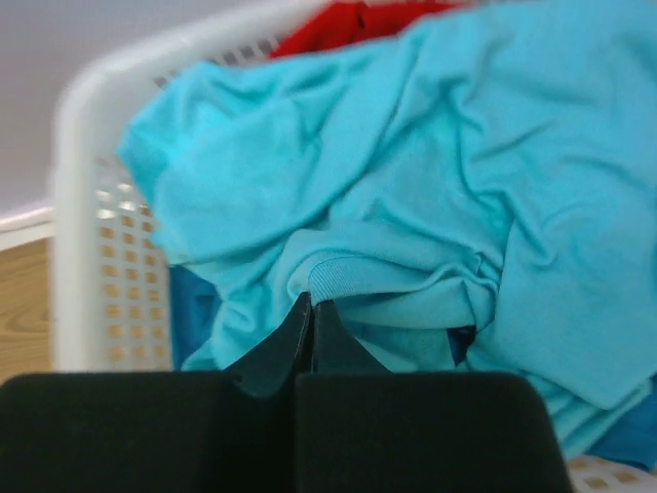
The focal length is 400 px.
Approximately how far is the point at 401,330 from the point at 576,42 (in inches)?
5.95

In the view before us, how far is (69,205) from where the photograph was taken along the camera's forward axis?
196 millimetres

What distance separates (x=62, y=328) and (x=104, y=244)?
4.4 centimetres

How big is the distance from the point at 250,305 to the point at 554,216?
0.145 meters

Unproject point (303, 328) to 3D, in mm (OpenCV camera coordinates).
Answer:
(-7, 21, 107)

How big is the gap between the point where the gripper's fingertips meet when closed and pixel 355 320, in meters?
0.035

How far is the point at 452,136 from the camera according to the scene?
0.187 metres

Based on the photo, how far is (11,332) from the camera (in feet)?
0.980

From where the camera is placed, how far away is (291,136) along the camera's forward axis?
19.7 cm

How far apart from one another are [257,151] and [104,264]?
0.307 feet

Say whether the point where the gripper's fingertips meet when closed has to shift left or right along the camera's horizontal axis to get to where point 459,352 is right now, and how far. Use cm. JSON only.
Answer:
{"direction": "right", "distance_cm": 6.6}

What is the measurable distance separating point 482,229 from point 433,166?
0.036 m

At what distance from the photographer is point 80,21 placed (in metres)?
0.196

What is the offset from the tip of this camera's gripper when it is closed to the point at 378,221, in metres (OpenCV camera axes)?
(0.027, -0.032, 0.033)

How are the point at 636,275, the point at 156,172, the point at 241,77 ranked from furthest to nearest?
the point at 156,172, the point at 241,77, the point at 636,275

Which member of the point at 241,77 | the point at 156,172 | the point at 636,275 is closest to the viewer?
the point at 636,275

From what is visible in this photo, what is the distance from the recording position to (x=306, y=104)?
7.69 inches

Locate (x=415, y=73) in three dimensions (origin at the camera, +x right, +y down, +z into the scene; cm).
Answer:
(3.6, -7.6, 17.4)

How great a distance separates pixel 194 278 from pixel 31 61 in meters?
0.142

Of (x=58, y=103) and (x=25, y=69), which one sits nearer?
(x=25, y=69)

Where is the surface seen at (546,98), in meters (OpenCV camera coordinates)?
(0.098, -0.069, 0.182)

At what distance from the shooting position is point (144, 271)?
216mm

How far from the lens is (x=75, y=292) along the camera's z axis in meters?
0.183

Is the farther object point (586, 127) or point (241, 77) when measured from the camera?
point (241, 77)

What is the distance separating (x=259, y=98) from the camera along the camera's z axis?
0.683 feet

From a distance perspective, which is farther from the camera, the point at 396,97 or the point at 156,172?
the point at 156,172

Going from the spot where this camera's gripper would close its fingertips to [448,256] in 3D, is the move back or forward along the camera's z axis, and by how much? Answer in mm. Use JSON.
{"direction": "forward", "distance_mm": 30}
